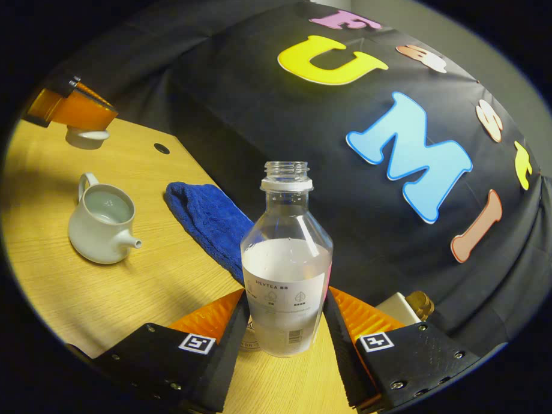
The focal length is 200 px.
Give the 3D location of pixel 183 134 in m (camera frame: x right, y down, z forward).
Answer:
(-0.371, -0.326, 0.651)

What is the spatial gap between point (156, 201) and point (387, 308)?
62.3 centimetres

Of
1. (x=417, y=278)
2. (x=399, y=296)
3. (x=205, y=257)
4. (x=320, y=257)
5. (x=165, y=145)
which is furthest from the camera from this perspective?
(x=165, y=145)

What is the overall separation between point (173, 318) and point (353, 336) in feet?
0.624

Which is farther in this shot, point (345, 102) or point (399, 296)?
point (345, 102)

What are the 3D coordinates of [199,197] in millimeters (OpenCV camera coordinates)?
(-166, -25, 392)

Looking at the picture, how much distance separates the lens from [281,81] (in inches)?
20.70

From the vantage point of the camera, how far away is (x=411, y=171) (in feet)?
1.447

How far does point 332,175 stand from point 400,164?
0.210m

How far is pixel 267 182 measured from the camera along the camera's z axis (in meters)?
0.103

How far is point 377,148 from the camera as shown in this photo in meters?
0.467

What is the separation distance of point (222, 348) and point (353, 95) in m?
0.683

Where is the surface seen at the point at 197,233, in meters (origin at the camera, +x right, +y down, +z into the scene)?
(-0.144, 0.053, 0.324)

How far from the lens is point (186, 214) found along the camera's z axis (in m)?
0.342

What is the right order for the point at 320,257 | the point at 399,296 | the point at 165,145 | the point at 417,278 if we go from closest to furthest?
the point at 320,257, the point at 399,296, the point at 417,278, the point at 165,145

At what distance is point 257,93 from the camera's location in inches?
21.79

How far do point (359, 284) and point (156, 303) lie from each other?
0.531 meters

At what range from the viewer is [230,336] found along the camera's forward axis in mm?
75

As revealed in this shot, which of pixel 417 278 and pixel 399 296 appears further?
pixel 417 278

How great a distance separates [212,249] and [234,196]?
1.014ft

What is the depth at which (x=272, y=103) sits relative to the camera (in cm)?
54.2

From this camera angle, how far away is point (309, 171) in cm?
52.5
